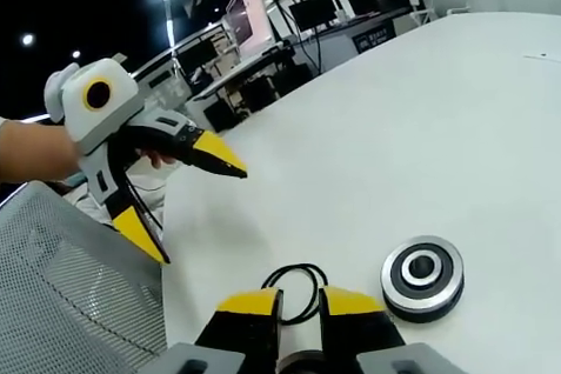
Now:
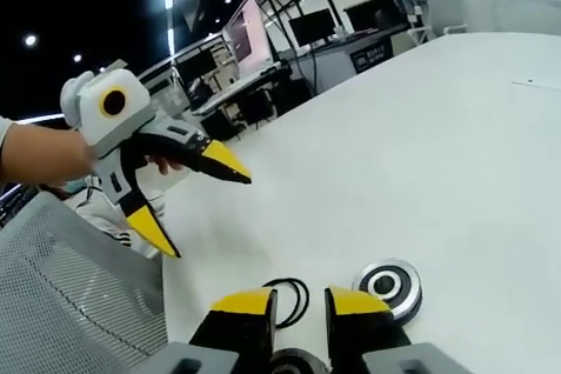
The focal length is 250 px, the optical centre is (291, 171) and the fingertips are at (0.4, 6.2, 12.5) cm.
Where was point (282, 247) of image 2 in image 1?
[284, 234]
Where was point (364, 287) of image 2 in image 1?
[396, 269]
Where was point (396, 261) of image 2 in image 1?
[434, 239]
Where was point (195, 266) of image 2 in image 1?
[193, 258]
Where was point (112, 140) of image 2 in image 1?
[98, 135]
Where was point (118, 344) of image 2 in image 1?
[118, 341]
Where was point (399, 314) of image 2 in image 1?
[438, 304]
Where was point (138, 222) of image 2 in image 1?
[124, 225]
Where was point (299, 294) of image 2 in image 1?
[316, 281]
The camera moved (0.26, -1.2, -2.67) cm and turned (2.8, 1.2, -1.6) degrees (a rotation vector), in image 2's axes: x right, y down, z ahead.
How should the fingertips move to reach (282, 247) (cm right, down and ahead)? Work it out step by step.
In image 1: (284, 234)
Lens distortion: small
Without the rotation = (284, 234) rotated by (-2.8, -1.2, 1.6) degrees = (277, 247)
Disparity in x = 277 - 282 = -5 px, too small to triangulate
Depth ≈ 22.3 cm
Right of the camera ≈ -0.8 cm
Down from the camera ≈ 7.1 cm
Offset = (right, down, depth) - fingertips = (-0.8, 7.1, 22.3) - (0.4, 6.2, 12.5) = (-1.2, 0.9, 9.8) cm
Between the fingers? no
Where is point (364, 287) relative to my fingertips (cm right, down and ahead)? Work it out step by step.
In image 1: (396, 269)
Lens distortion: too large to triangulate
Depth ≈ 13.4 cm
Right of the camera ≈ 4.4 cm
Down from the camera ≈ 7.0 cm
Offset = (right, down, depth) - fingertips = (4.4, 7.0, 13.4) - (0.4, 6.2, 12.5) = (4.0, 0.8, 0.9) cm
Between the fingers? maybe
